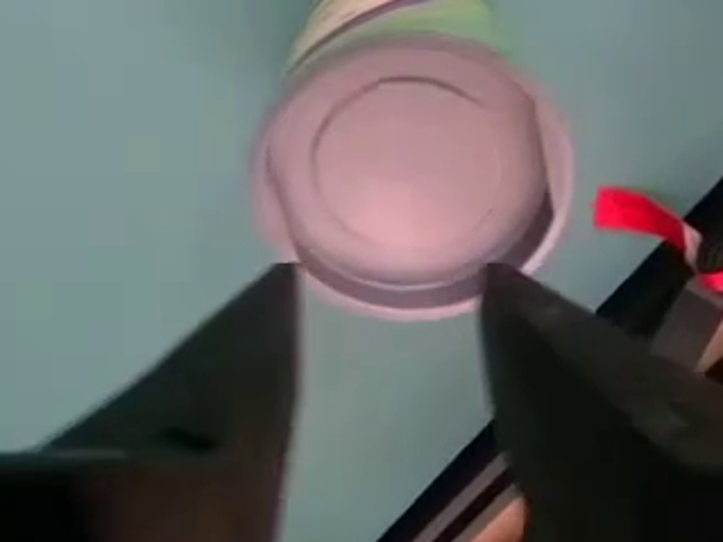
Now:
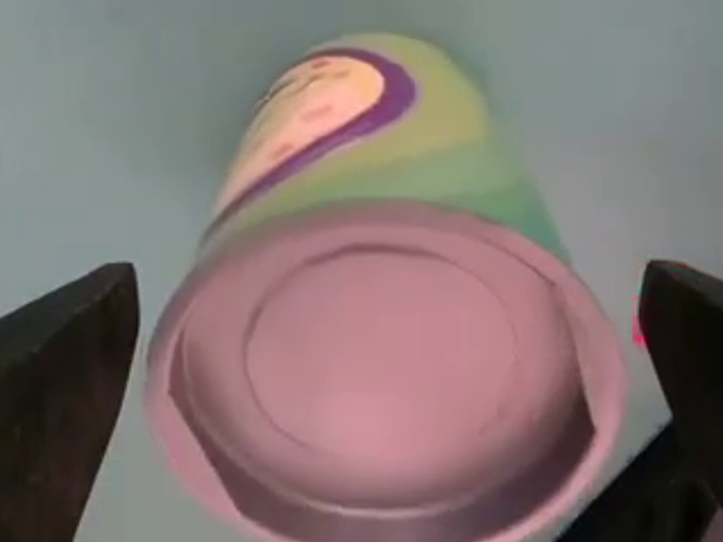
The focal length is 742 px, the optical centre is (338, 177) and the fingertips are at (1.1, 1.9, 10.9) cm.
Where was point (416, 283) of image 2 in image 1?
[434, 106]
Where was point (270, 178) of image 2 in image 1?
[338, 31]
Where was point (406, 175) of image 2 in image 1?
[435, 26]
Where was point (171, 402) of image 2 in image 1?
[265, 194]
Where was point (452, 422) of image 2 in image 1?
[456, 216]
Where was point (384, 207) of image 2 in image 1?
[417, 40]
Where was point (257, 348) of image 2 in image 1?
[321, 157]
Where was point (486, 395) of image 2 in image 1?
[481, 195]
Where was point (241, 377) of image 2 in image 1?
[311, 182]
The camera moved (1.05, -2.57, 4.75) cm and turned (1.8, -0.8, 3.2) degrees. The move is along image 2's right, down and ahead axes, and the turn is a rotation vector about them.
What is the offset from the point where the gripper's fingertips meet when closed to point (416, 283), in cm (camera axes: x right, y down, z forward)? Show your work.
Match in image 1: (434, 106)
Lens distortion: small
Without the rotation = (434, 106) rotated by (-1.8, 0.8, -3.2) degrees = (441, 124)
Parallax in y = 124 - 283 = -159 px
Pixels from centre = 124 - 177 = -53 px
Depth = (focal length · move down - pixels from centre · move ahead) / parallax = (742 · (-2.57) - (-53) · 4.75) / (-159) = (-1906.94 - (-251.75)) / (-159) = -1655.19 / (-159) = 10.4 cm
Right of the camera = (x - centre x) · depth / focal length = (416 - 338) · 10.4 / 742 = 1.1 cm
Down from the camera = (y - centre y) · depth / focal length = (283 - 177) · 10.4 / 742 = 1.5 cm
Offset = (right, down, depth) - fingertips = (1.1, 1.5, 10.4) - (1.1, 1.9, 10.9) = (0.0, -0.4, -0.5) cm
If I closed now, would that point be between the fingertips? yes
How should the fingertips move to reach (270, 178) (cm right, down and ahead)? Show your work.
Match in image 1: (338, 31)
Lens distortion: small
Without the rotation = (338, 31) rotated by (-1.8, 0.8, -3.2) degrees = (341, 55)
Parallax in y = 55 - 178 = -123 px
Pixels from centre = 55 - 177 = -122 px
Depth = (focal length · move down - pixels from centre · move ahead) / parallax = (742 · (-2.57) - (-122) · 4.75) / (-123) = (-1906.94 - (-579.5)) / (-123) = -1327.44 / (-123) = 10.8 cm
Right of the camera = (x - centre x) · depth / focal length = (270 - 338) · 10.8 / 742 = -1.0 cm
Down from the camera = (y - centre y) · depth / focal length = (178 - 177) · 10.8 / 742 = 0.0 cm
Offset = (right, down, depth) - fingertips = (-1.0, 0.0, 10.8) - (1.1, 1.9, 10.9) = (-2.1, -1.9, -0.1) cm
If I closed now, would that point be between the fingertips? maybe
